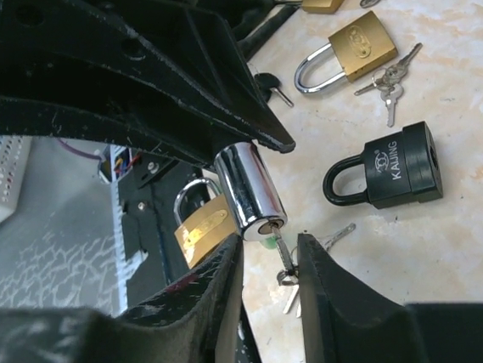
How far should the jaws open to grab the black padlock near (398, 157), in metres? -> ~0.051 m.
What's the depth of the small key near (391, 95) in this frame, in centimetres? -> ~31.8 cm.
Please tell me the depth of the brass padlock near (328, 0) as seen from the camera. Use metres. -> ~0.409 m.
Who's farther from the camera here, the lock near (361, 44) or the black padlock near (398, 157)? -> The lock.
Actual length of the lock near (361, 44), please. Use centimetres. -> ~9.9 cm.
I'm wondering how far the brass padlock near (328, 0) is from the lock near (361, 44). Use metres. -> ~0.101 m.
